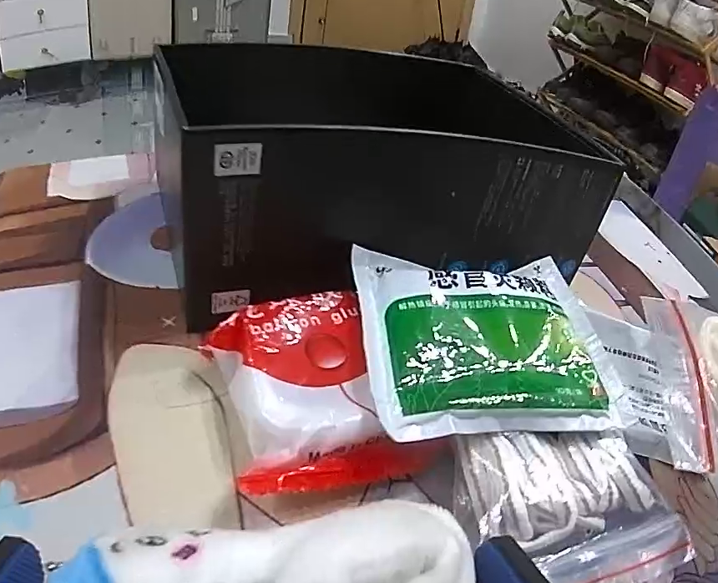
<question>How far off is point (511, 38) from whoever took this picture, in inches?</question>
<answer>About 89.8 inches</answer>
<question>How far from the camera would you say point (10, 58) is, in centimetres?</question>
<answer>About 144.4 centimetres</answer>
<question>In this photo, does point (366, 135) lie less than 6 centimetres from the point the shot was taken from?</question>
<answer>Nope</answer>
